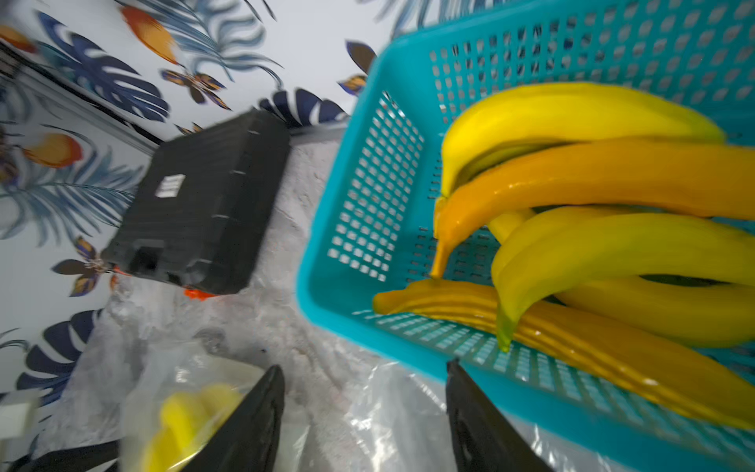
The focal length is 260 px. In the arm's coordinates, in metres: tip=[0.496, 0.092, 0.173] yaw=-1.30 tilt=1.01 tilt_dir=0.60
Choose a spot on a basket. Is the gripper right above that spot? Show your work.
Basket: pixel (368, 184)
Going straight down, the gripper lands at: (416, 379)
Offset right in the image ≈ -0.043 m
Offset up in the image ≈ 0.150 m
Image right, in the arm's axes = (cos(yaw), sin(yaw)) = (cos(-1.30), sin(-1.30)) = (0.267, -0.964)
Image up, in the arm's axes = (-sin(yaw), cos(yaw)) = (0.964, 0.267)
Move = offset right × image right + offset up × image up = -0.043 × (0.267, -0.964) + 0.150 × (0.964, 0.267) = (0.133, 0.082) m
New position = tip + move = (0.496, 0.092) + (0.133, 0.082) = (0.629, 0.174) m
Distance to move = √(0.133² + 0.082²) = 0.156 m
Lined up (within 0.02 m)? 0.156 ≥ 0.02, so no
